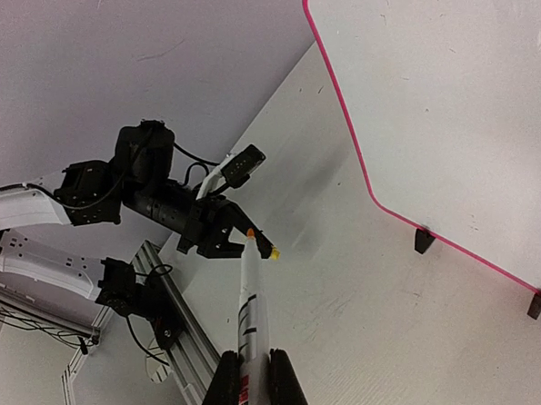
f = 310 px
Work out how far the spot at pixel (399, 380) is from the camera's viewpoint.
Approximately 28.6 centimetres.
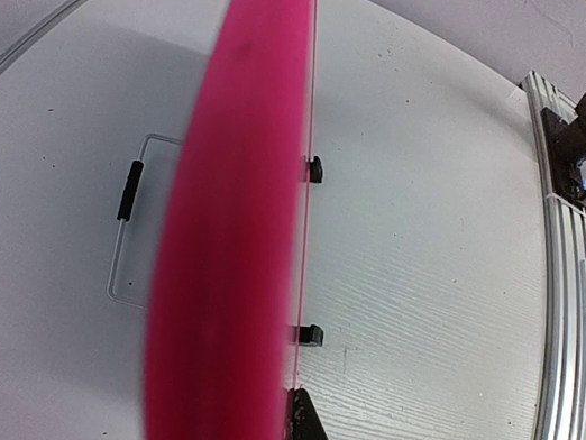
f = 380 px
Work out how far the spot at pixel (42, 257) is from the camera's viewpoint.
Approximately 26.8 centimetres.
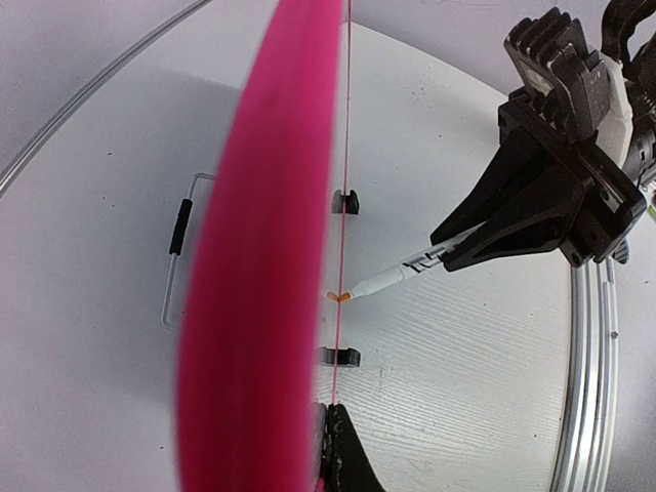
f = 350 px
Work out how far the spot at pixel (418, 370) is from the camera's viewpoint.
Approximately 30.3 centimetres.
